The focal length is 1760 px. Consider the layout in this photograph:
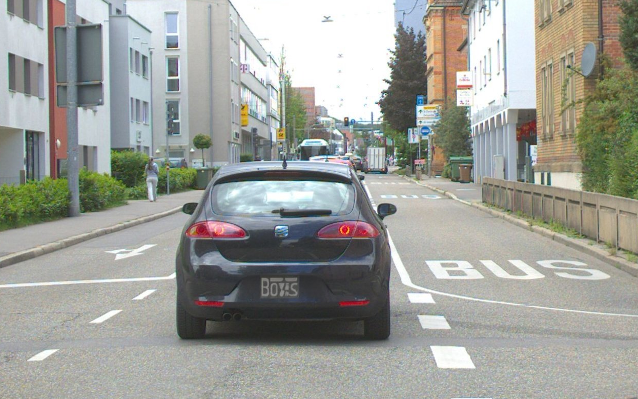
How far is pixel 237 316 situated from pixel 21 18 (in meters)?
50.7

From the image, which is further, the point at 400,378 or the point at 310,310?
the point at 310,310

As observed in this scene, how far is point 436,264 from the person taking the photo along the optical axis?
83.5 feet

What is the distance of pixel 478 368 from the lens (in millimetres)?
12541

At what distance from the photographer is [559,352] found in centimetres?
1367

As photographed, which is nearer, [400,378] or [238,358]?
[400,378]

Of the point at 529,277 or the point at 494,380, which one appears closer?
the point at 494,380

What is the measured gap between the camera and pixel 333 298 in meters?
13.2

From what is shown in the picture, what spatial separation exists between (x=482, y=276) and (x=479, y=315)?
556cm

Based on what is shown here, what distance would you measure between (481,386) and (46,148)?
191 feet

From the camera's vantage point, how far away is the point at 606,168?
1618 inches

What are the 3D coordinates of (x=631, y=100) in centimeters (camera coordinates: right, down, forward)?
(710, -224, 3972)

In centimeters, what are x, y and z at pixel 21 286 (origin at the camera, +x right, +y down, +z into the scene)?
(-380, 110, 2258)

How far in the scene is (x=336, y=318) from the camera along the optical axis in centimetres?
1322

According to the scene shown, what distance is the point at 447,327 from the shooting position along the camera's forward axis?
15.6 meters

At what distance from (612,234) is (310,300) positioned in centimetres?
1596

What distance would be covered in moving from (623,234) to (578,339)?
43.0 feet

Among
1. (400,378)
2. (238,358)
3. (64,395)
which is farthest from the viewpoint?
(238,358)

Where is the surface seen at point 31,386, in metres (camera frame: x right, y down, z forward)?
(-1.90, 1.23, 11.70)

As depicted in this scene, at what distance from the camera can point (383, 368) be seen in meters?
12.5

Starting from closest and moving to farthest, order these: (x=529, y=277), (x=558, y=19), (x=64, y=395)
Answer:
1. (x=64, y=395)
2. (x=529, y=277)
3. (x=558, y=19)

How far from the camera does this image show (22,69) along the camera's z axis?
62358 mm

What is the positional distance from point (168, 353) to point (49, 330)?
2556 mm
